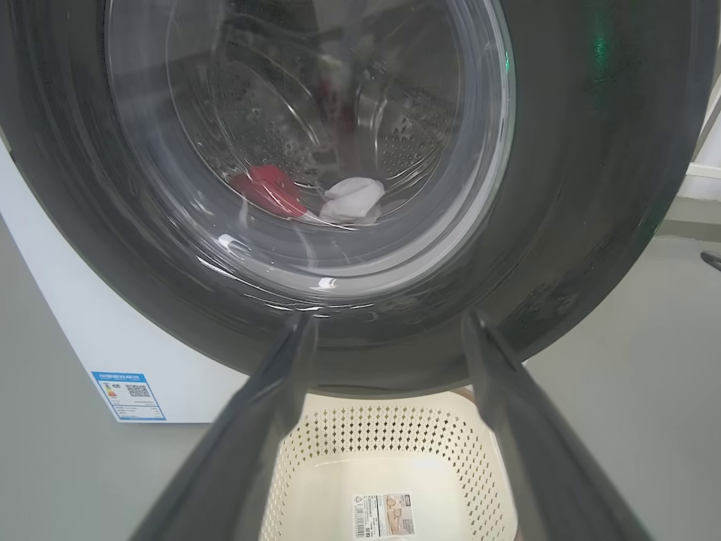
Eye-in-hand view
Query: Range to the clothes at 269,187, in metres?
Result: ~0.470 m
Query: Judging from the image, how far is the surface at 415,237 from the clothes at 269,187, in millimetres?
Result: ~199 mm
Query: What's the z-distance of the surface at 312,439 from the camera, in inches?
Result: ~21.1 in
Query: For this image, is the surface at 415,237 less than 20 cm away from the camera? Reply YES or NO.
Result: NO
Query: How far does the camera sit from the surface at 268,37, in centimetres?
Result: ~36.8 cm
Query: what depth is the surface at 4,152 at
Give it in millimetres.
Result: ~343 mm
